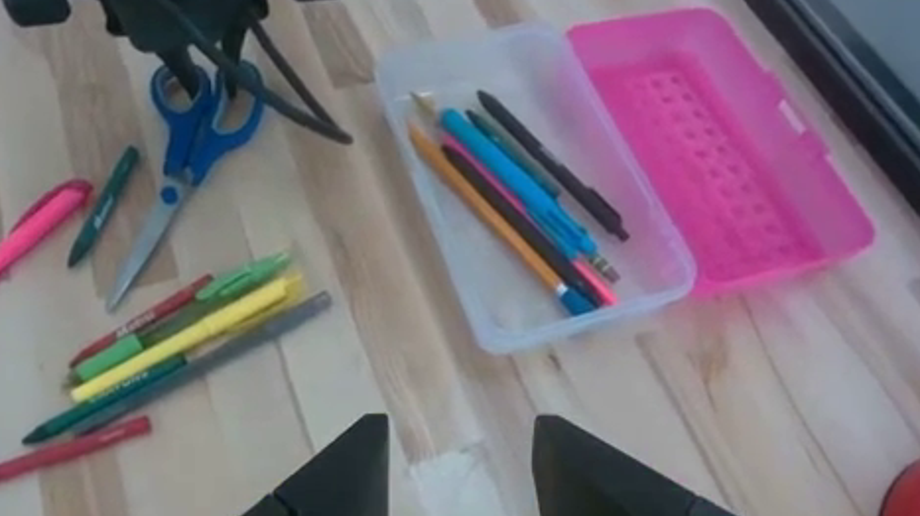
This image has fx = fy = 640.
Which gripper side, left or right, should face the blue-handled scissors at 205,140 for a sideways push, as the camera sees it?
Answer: left
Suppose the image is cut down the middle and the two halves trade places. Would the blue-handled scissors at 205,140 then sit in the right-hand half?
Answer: yes
